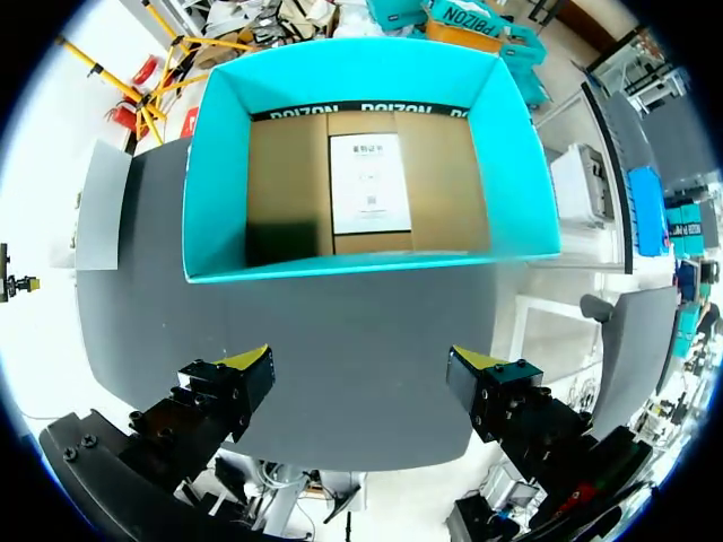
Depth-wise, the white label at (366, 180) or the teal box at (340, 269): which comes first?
teal box
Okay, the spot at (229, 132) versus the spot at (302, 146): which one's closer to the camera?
spot at (229, 132)
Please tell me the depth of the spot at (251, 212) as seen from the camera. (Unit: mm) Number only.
342
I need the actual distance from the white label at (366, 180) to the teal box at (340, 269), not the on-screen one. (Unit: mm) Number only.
204
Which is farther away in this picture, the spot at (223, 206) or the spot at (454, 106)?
spot at (454, 106)
